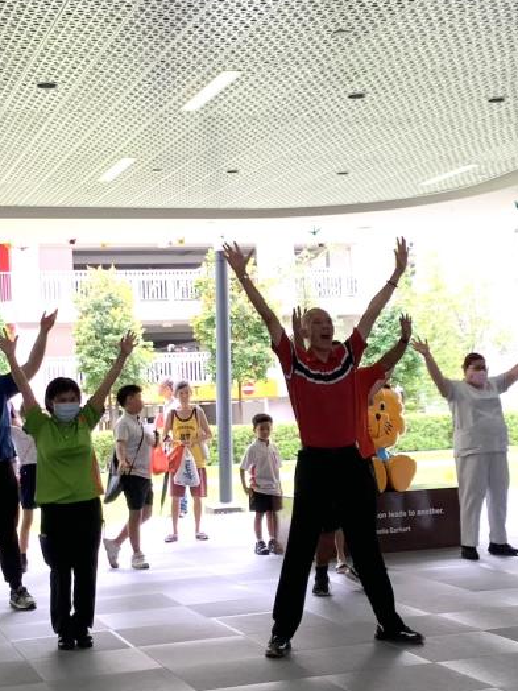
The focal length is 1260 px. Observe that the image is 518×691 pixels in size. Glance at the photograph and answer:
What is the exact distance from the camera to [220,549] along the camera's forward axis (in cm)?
1260

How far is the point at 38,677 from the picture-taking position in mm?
6905

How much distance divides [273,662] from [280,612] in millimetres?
314

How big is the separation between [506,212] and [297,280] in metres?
18.2

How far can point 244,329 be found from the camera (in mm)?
29868

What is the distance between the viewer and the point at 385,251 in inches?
1397

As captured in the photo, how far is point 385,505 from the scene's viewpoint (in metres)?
11.2

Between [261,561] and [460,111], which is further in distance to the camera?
[261,561]

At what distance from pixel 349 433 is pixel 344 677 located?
147cm

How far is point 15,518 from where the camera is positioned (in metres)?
8.90

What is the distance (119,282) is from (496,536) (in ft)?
73.0

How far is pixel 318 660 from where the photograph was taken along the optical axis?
705cm

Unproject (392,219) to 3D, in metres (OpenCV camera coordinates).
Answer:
(1.58, -1.49, 14.95)

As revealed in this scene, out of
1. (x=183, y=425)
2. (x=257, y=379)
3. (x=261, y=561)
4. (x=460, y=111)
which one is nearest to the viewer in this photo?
(x=460, y=111)

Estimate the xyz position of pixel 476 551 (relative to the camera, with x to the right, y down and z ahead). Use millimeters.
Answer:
(1887, 1794, 10874)

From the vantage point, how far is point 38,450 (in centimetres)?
790

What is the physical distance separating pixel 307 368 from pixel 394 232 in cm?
1130

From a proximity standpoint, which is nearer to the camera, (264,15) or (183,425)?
(264,15)

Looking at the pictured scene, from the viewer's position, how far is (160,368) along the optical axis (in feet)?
120

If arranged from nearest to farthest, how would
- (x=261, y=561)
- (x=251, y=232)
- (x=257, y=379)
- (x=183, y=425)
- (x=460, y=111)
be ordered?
(x=460, y=111)
(x=261, y=561)
(x=183, y=425)
(x=251, y=232)
(x=257, y=379)

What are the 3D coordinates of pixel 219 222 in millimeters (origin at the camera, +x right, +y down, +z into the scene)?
(-473, -1463, 15017)

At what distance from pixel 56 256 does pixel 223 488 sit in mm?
24616

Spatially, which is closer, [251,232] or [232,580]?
[232,580]
